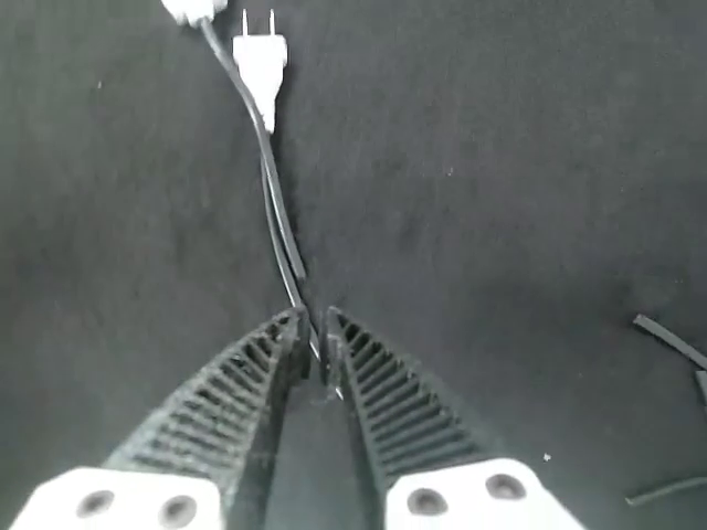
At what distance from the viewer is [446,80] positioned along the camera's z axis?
23.1 cm

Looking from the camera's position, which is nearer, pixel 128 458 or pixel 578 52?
pixel 128 458

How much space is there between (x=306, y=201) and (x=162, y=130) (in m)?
0.07

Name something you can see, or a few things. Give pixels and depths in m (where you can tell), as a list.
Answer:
- plug (261, 62): 0.225 m
- socket (189, 12)

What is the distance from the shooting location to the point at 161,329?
8.70 inches

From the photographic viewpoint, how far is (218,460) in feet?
0.27

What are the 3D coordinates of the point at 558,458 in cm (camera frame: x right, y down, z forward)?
(8.7, 8.3, 20.8)

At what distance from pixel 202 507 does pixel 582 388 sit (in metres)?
0.18

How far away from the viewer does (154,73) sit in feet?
0.77

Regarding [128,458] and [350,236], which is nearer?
[128,458]

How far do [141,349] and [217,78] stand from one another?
0.13 meters

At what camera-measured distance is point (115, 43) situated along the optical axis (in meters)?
0.24

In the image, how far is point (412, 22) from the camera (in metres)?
0.23

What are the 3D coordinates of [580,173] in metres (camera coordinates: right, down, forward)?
(0.103, -0.037, 0.223)

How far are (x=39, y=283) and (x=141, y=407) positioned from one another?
73mm

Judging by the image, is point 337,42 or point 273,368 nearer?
point 273,368

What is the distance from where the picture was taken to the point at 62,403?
0.22 meters

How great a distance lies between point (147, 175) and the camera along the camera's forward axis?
9.05 inches
